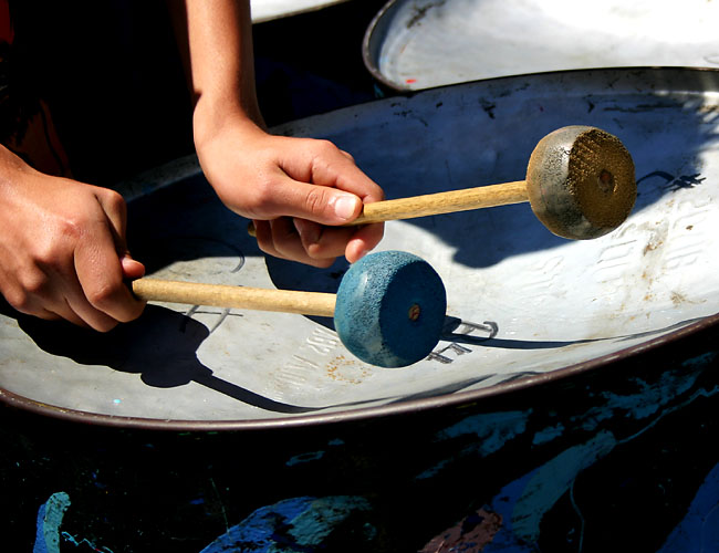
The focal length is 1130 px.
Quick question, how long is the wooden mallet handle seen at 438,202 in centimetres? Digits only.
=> 16.5
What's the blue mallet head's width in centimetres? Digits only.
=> 6.1
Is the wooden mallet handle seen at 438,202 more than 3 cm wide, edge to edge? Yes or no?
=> no
